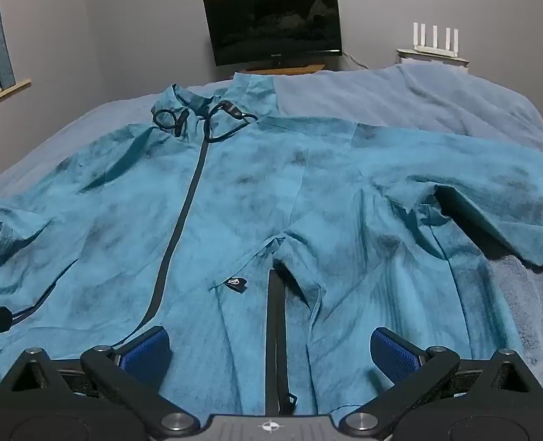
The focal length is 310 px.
Distance of the surface at (454, 53) from the lens?
(1) 99.7 in (2) 65.3 in (3) 42.8 in
(2)

Distance of the surface at (309, 23) from the lens?
(1) 68.3 in (2) 106.3 in
(1)

Distance of the surface at (36, 176) from the lens?
(1) 41.1 in (2) 26.4 in
(2)

Distance of the surface at (190, 46) from the lens?
(1) 44.4 in (2) 78.0 in (3) 137.0 in
(2)

Distance of the surface at (296, 153) from the lens?
(1) 36.1 in (2) 70.4 in (3) 137.6 in (4) 18.5 in
(4)

Distance of the surface at (191, 143) from the lens?
(1) 36.5 in (2) 58.5 in (3) 22.8 in (4) 14.2 in
(3)

Tell me the distance between the camera and the surface at (146, 299).
(1) 21.2 in (2) 2.0 in (3) 4.5 in (4) 9.7 in
(4)

